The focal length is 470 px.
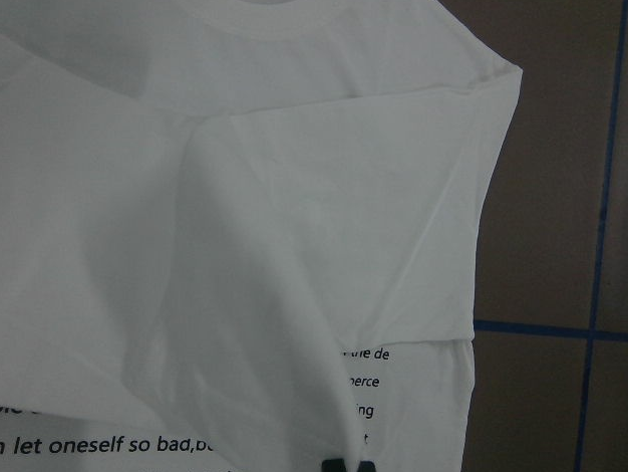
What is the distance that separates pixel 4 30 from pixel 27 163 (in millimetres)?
76

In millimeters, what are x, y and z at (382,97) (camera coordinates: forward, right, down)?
(381, 56, -112)

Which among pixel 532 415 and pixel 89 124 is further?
pixel 532 415

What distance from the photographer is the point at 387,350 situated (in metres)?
0.381

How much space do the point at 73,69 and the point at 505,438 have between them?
463 millimetres

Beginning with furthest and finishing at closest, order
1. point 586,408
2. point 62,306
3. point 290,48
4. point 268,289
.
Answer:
point 586,408
point 290,48
point 62,306
point 268,289

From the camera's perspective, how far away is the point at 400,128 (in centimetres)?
38.8

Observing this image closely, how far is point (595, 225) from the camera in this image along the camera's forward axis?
0.499m

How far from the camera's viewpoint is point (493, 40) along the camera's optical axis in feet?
1.426

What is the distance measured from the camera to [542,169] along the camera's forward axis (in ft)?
1.520

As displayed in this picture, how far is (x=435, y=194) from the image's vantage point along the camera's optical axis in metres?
0.404

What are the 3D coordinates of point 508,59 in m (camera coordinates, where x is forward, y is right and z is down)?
(0.443, 0.185, -0.167)

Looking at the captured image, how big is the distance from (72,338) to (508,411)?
1.247 feet

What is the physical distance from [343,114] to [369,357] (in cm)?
19.3

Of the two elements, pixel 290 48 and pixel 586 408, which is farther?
pixel 586 408

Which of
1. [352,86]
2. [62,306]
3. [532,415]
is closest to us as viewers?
[62,306]

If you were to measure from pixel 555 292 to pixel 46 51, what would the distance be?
0.477 m

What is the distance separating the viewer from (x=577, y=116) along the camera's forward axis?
48.7 cm

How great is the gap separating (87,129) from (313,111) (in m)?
0.156

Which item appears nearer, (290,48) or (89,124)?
(89,124)

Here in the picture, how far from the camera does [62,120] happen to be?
0.916 feet

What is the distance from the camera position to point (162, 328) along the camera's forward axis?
0.938 ft

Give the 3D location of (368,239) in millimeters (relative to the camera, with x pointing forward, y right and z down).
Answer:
(374, 44, 3)
